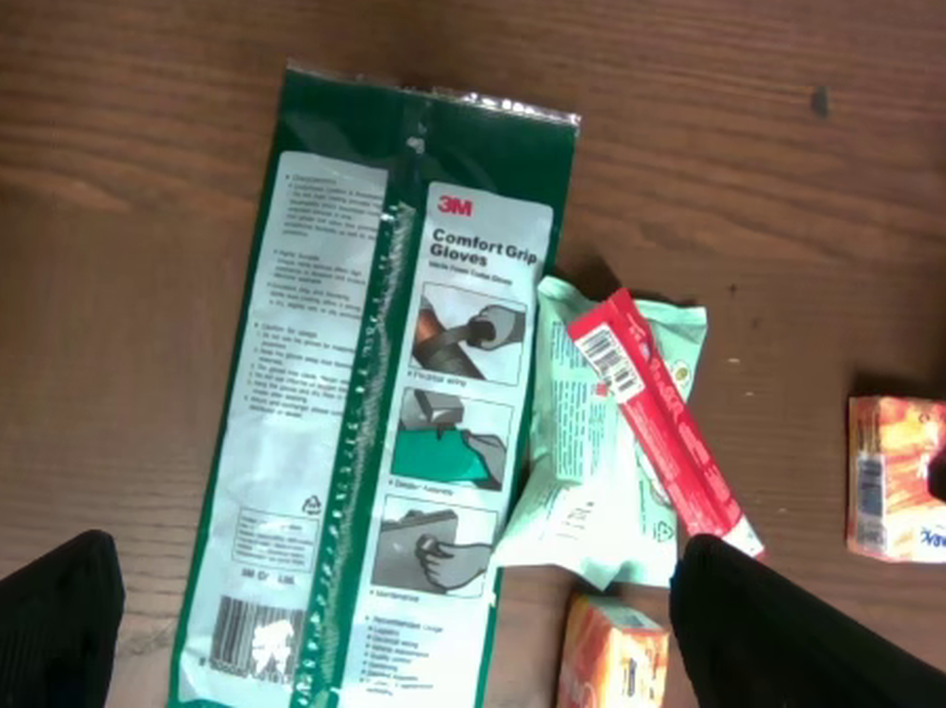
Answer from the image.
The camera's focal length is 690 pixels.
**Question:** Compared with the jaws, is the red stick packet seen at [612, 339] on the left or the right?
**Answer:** right

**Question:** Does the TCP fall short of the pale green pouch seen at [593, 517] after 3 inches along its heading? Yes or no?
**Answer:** yes

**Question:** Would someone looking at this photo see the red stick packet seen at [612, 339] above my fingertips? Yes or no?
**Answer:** yes

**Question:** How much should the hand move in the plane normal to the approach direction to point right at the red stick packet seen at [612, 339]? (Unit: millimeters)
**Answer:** 92 right / 56 down

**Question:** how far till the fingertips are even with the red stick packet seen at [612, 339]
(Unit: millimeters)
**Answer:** 184

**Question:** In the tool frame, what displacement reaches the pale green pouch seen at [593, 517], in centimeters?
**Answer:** 8.5 right / 12.3 down / 15.2 forward

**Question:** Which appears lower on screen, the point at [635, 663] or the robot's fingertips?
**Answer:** the point at [635, 663]

